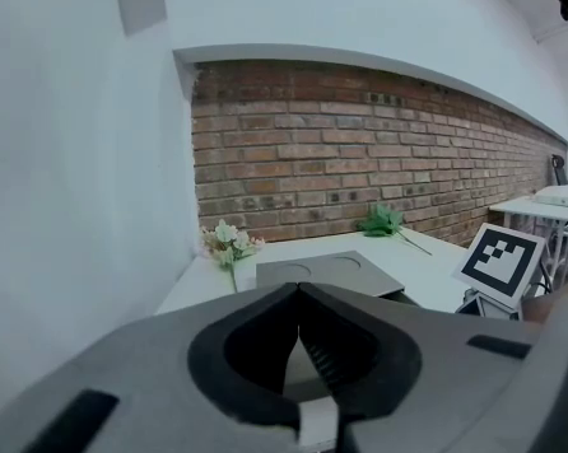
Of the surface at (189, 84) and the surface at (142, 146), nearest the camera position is the surface at (142, 146).
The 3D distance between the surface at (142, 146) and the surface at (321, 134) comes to 58.5 centimetres.
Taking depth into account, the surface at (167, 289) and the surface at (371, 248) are 60.1 centimetres apart.
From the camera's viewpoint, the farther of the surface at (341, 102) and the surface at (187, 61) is the surface at (341, 102).
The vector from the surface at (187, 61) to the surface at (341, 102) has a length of 59.8 centimetres.
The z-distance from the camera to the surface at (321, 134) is 65.2 centimetres.
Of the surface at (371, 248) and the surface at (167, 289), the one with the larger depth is the surface at (371, 248).
